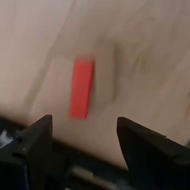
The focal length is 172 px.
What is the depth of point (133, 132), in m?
0.085
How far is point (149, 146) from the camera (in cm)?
7.2
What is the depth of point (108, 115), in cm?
23.3
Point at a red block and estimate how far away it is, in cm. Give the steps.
Pixel: (81, 95)
Edges: (77, 118), (84, 60)
Size in pixels = √((84 − 77)² + (118 − 60)²) = 58 px
Physical size ≈ 7.4 cm
Depth = focal length × physical size / size in pixels = 172 × 7.4 / 58 = 21.9 cm
